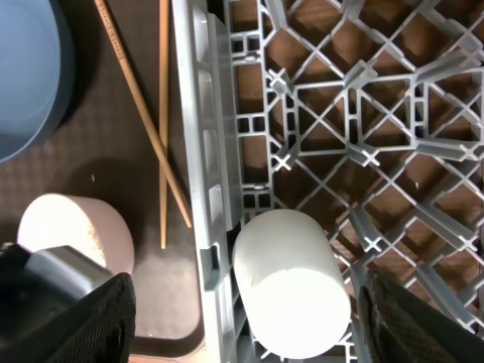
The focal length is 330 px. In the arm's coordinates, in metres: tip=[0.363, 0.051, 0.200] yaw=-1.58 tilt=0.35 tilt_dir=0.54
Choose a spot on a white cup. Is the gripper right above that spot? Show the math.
White cup: pixel (286, 270)
Where the gripper would land: (285, 191)
Offset right in the image ≈ 0.009 m
Offset up in the image ≈ -0.025 m
Image right, in the arm's axes = (cos(yaw), sin(yaw)) = (cos(-1.58), sin(-1.58)) = (-0.009, -1.000)
Image up, in the arm's axes = (-sin(yaw), cos(yaw)) = (1.000, -0.009)
Move = offset right × image right + offset up × image up = 0.009 × (-0.009, -1.000) + (-0.025) × (1.000, -0.009) = (-0.025, -0.009) m
Target = tip + move = (0.363, 0.051) + (-0.025, -0.009) = (0.338, 0.042) m
Distance to move = √((-0.025)² + (-0.009)²) = 0.027 m
Lined up (within 0.02 m)? 0.027 ≥ 0.02, so no
